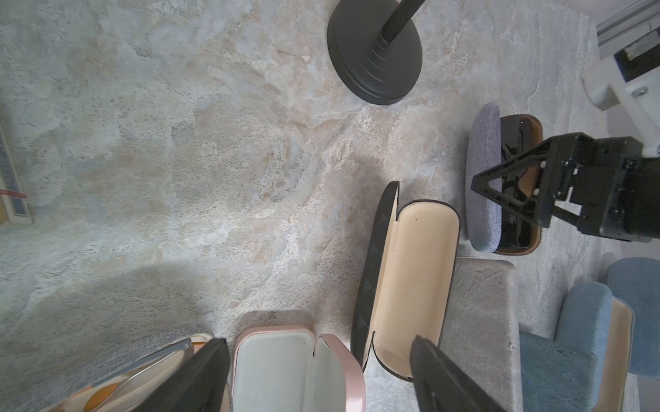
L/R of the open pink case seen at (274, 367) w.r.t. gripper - Left.
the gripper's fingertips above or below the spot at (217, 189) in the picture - Below.
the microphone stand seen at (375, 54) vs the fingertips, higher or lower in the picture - Higher.
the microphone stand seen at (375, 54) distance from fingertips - 25.9 centimeters.
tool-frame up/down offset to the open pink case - Down 11.0 centimeters.
